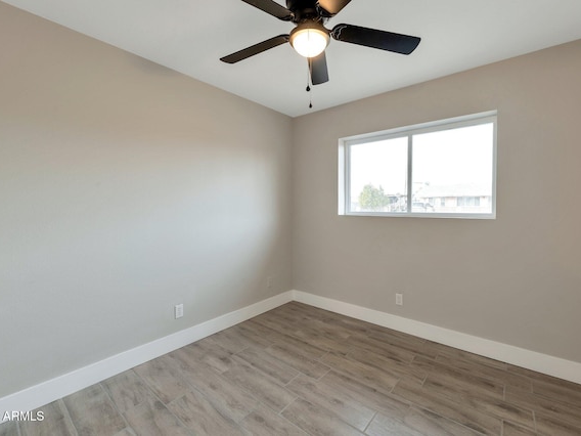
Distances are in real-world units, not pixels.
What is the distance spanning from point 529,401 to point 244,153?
10.5 ft

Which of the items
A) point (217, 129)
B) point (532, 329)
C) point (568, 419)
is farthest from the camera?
point (217, 129)

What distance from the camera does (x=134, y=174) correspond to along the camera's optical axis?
7.04ft

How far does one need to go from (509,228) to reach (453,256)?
486mm

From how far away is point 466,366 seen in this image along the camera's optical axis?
2059 millimetres

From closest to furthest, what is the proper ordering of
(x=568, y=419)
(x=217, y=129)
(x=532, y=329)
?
1. (x=568, y=419)
2. (x=532, y=329)
3. (x=217, y=129)

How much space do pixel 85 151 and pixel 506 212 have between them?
333 centimetres

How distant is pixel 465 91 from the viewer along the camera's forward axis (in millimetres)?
2248

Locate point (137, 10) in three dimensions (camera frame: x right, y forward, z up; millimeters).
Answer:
(-955, 1640, 1299)

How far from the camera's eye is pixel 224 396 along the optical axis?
5.87ft

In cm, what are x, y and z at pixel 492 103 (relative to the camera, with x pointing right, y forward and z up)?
(172, 213, 97)

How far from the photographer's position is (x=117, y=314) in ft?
6.78

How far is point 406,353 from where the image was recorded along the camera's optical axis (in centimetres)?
227

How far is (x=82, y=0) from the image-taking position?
1.57 metres

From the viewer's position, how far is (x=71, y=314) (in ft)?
6.11

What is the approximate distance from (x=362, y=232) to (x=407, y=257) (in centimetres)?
55

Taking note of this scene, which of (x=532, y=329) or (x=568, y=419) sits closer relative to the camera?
(x=568, y=419)

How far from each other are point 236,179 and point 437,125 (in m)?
2.16

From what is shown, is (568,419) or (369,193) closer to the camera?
(568,419)

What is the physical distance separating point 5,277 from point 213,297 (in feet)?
4.92

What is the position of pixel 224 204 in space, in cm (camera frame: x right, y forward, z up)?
(-71, 280, 15)

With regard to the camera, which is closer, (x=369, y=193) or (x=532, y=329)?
(x=532, y=329)

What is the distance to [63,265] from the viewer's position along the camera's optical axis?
1830 millimetres
